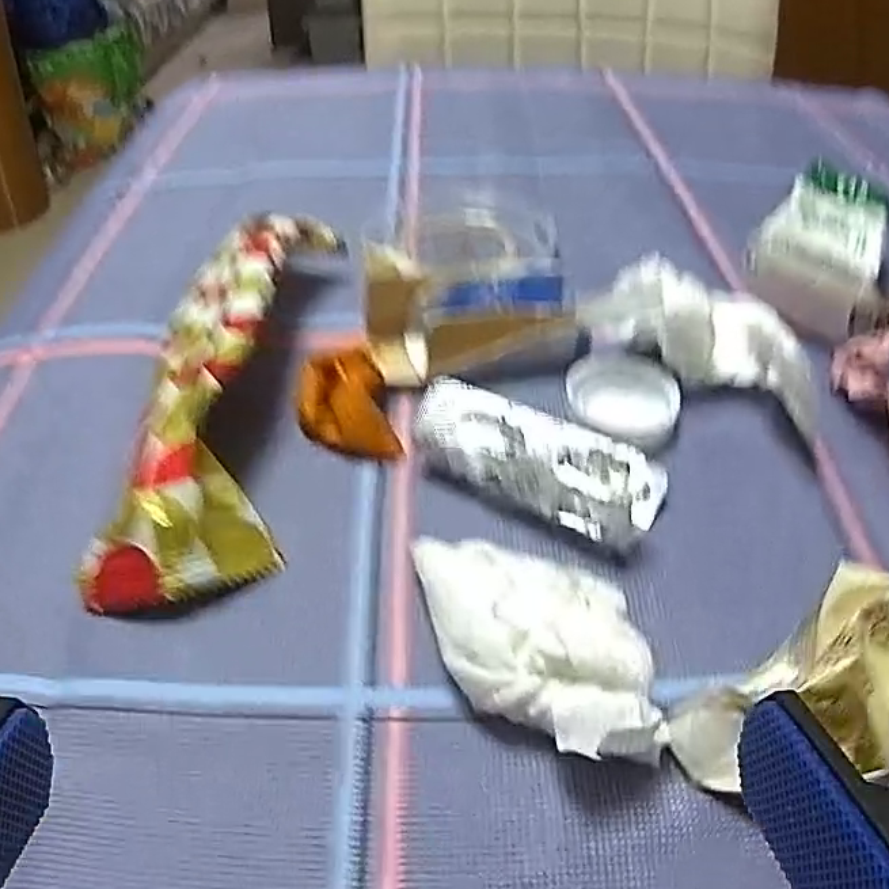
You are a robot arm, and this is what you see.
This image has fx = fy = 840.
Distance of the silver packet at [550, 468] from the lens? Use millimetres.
240 millimetres

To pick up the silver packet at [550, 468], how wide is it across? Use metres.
0.030 metres

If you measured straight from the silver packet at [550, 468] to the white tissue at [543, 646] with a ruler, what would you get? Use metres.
0.065 metres

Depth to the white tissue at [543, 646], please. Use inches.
7.5 inches

